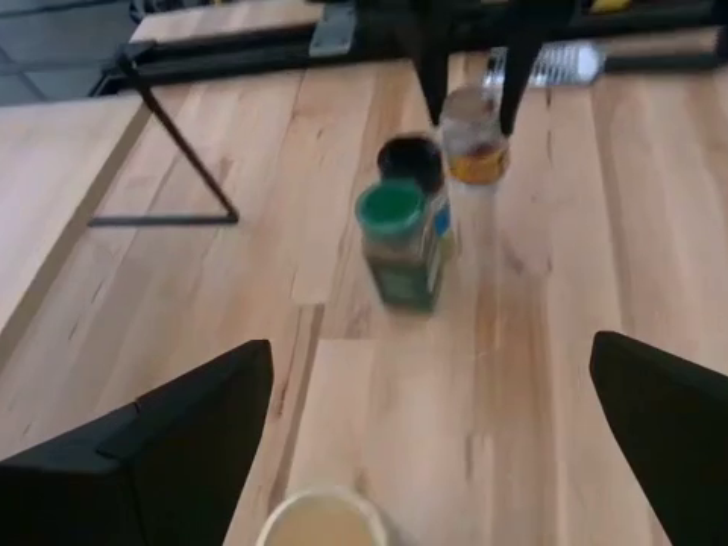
1. Distance from the jaw tips to the tan lid along the approach axis (millimetres)? Tell me briefly.
Still 66 mm.
2. alignment move for the tan lid (millimetres)? Answer in a sentence.
Slide 36 mm to the left and 115 mm down.
